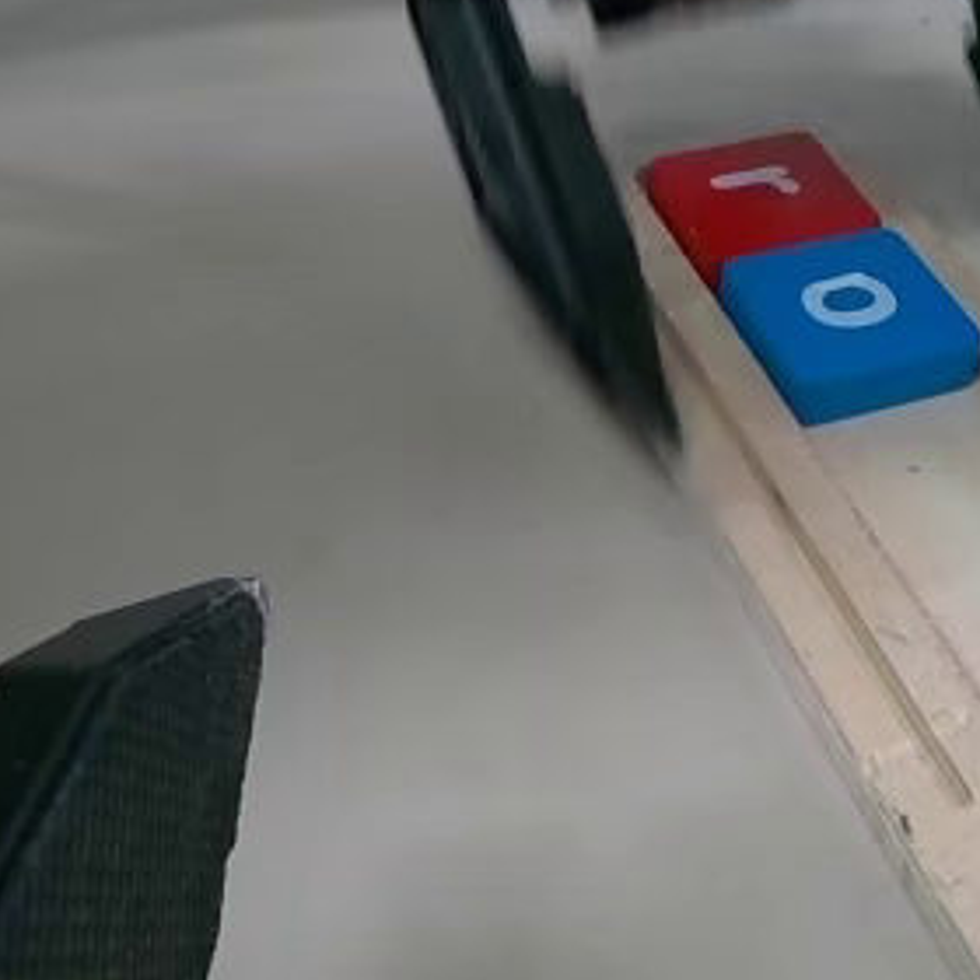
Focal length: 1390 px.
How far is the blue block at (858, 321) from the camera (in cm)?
21.6
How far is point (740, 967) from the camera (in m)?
0.142
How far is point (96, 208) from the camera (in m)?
0.239
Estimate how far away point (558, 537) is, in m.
0.183
